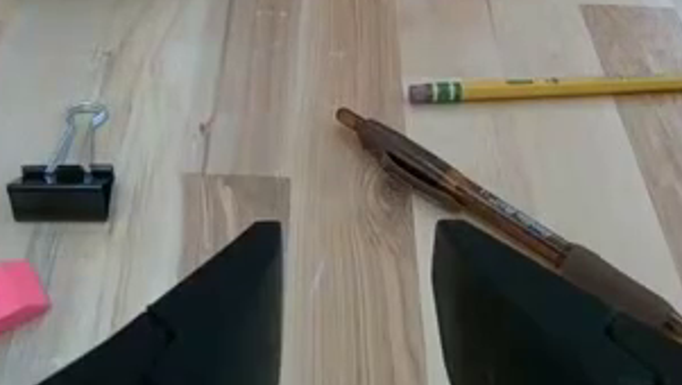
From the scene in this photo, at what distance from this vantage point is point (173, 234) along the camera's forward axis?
0.820ft

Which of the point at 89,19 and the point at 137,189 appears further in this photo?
the point at 89,19

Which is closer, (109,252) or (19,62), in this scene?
(109,252)

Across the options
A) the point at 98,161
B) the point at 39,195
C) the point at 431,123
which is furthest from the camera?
the point at 431,123

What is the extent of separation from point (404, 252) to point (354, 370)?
0.047m

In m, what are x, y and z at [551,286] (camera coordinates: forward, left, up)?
(0.084, -0.023, -0.010)

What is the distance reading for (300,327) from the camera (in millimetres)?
232

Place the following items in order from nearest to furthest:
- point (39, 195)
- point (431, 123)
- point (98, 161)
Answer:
point (39, 195), point (98, 161), point (431, 123)

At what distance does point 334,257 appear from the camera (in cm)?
25.0

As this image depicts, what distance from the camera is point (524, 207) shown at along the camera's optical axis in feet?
0.883

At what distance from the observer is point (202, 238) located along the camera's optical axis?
25.0cm

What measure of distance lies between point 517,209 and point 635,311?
50mm

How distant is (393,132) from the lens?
0.276 meters

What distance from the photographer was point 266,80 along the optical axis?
0.302 meters

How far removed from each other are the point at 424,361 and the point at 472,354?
0.140 meters

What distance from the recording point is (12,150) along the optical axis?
0.268m

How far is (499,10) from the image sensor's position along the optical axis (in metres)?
0.343

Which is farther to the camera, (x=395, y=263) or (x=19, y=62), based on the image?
(x=19, y=62)

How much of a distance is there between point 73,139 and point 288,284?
0.104 m

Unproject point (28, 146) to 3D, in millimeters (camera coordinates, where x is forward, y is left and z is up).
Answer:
(270, 119, 17)

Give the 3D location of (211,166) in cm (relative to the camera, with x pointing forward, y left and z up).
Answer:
(27.0, 4.8, 1.0)

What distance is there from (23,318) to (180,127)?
0.093m

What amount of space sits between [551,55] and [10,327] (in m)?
0.241
